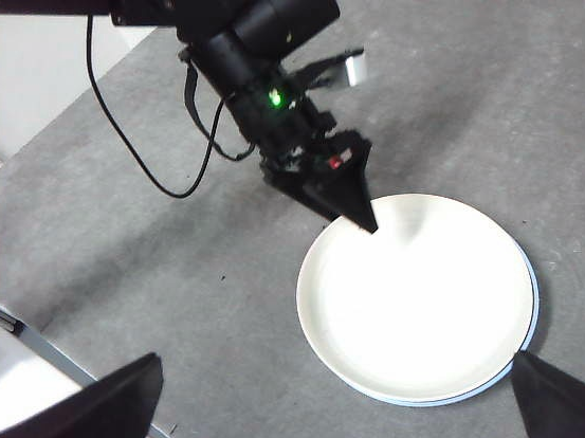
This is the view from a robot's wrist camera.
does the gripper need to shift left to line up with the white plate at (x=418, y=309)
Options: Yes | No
No
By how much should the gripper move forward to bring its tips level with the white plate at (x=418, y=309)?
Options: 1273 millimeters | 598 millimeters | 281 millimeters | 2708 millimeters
281 millimeters
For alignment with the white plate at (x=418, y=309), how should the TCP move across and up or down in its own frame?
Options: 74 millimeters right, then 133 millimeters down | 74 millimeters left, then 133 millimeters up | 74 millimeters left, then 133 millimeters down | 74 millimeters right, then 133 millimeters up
74 millimeters right, then 133 millimeters down
